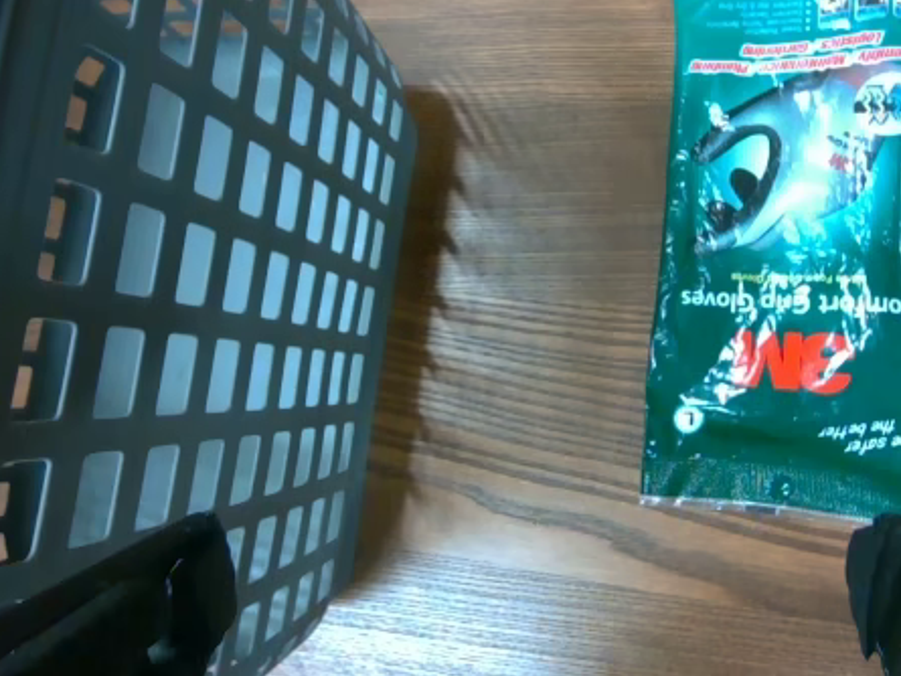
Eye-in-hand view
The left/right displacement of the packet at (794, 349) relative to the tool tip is 124 millimeters right.
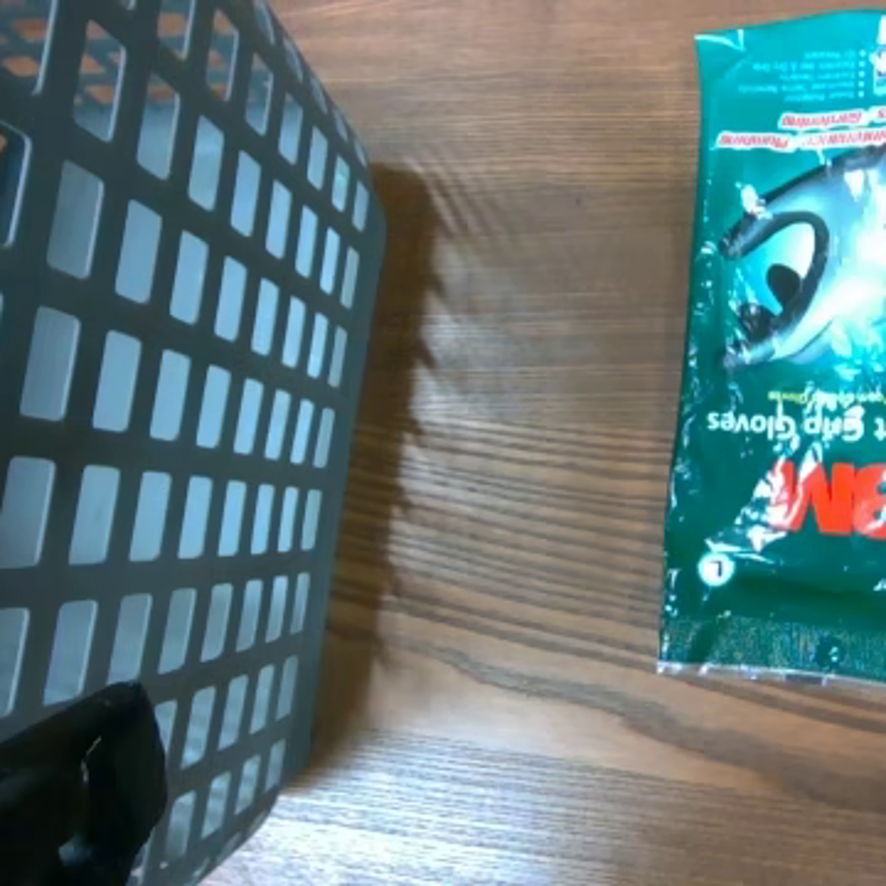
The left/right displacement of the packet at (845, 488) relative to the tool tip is 123 millimeters right.
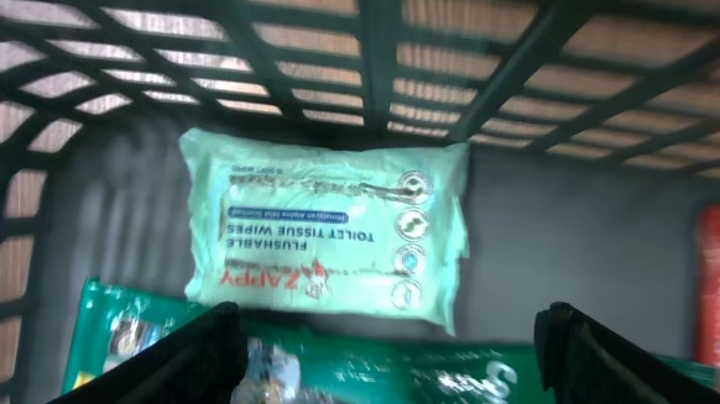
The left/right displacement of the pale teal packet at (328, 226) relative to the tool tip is 28 millimeters left.
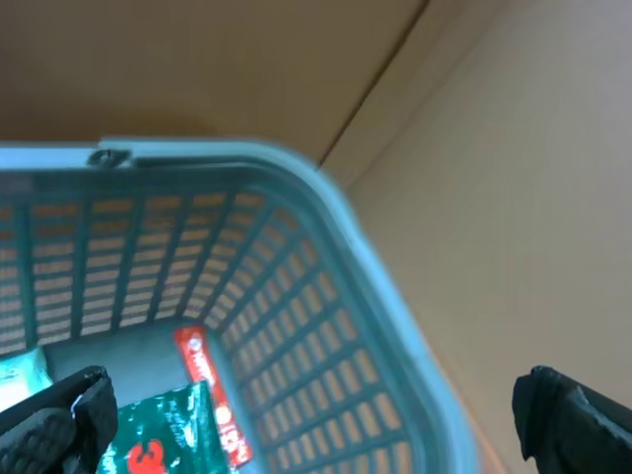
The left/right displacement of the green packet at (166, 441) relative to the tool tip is 145 millimeters left.
